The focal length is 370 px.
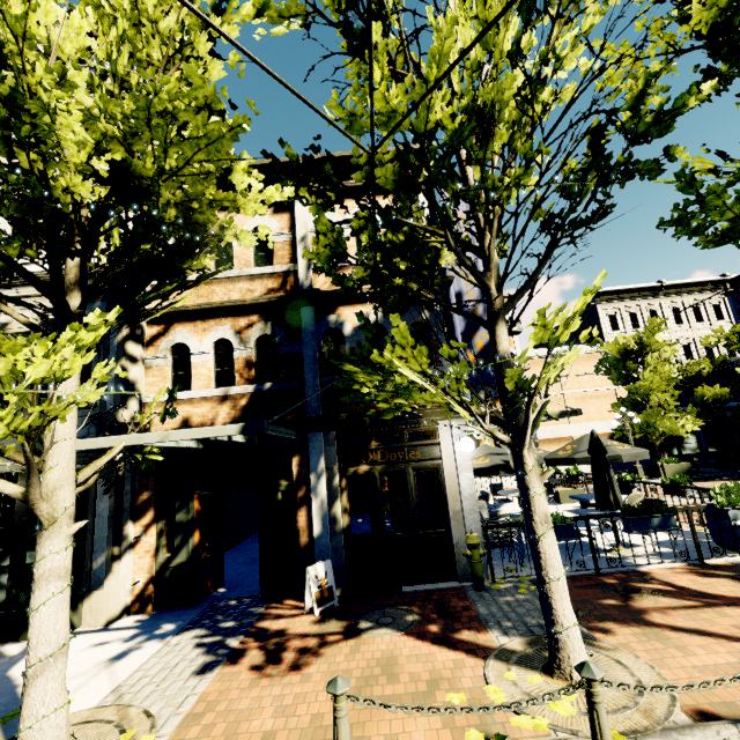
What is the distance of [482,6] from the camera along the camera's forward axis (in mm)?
2914

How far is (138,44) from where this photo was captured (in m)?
4.34

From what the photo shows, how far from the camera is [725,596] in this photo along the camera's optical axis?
571 centimetres

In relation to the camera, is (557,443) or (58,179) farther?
(557,443)

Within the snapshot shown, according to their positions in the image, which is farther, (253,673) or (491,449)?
(491,449)

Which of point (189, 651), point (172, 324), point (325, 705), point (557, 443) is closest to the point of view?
point (325, 705)

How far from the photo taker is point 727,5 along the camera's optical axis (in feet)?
15.7

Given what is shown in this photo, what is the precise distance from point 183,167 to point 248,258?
4721mm

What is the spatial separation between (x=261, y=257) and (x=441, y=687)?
28.6ft

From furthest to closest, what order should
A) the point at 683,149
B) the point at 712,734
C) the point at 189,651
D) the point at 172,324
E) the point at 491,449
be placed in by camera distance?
the point at 491,449
the point at 172,324
the point at 189,651
the point at 683,149
the point at 712,734

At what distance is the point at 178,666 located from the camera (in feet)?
16.9

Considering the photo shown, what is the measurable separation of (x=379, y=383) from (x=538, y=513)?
8.37 feet

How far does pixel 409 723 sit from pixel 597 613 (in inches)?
140

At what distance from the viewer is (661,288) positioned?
29.2 meters

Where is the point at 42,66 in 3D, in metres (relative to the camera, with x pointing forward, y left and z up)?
(3.01, 2.66, 2.47)

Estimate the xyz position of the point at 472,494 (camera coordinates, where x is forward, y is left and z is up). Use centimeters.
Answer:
(742, -205, -249)

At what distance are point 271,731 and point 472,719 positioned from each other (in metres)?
2.04

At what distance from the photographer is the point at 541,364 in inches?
1083

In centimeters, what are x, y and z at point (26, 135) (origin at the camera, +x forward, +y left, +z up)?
(331, 308, 210)

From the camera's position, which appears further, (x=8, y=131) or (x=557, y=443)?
(x=557, y=443)

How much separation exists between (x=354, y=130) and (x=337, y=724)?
4.95 meters

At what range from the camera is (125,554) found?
24.1 feet

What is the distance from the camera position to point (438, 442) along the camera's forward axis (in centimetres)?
794
